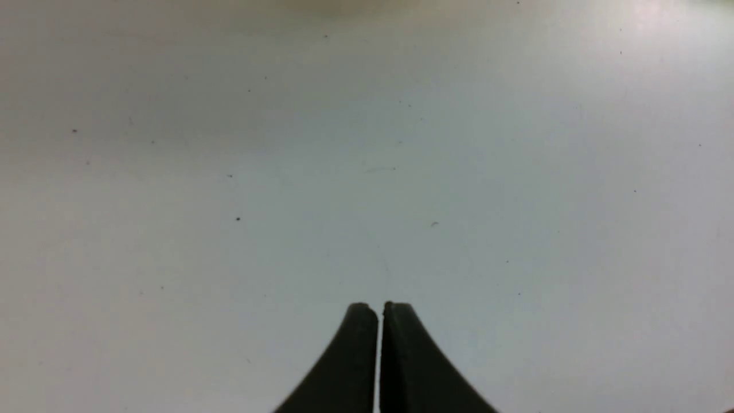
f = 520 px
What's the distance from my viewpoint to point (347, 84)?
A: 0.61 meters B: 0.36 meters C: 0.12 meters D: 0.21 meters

D

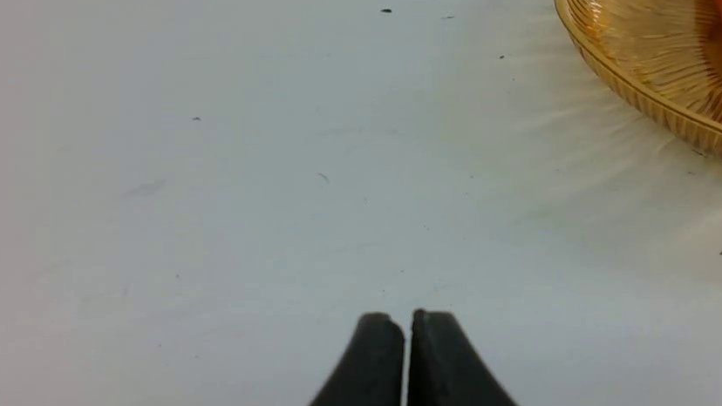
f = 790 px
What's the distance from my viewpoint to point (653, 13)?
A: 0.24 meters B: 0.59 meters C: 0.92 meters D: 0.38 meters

D

